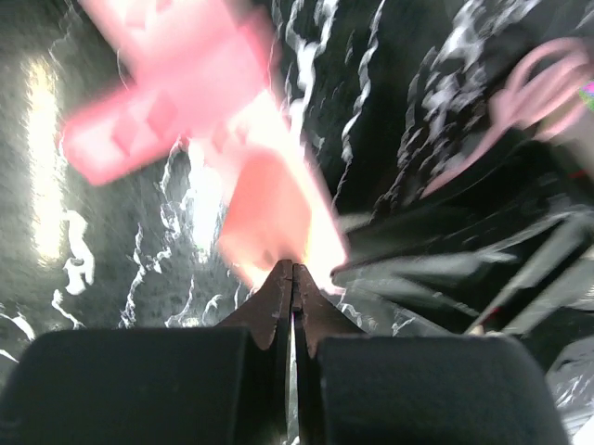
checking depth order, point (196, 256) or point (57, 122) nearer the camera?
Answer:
point (57, 122)
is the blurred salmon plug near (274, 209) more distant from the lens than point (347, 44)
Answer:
no
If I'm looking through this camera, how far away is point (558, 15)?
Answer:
9.2 in
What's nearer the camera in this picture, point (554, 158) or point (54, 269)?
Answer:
point (554, 158)
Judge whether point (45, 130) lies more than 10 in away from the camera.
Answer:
no
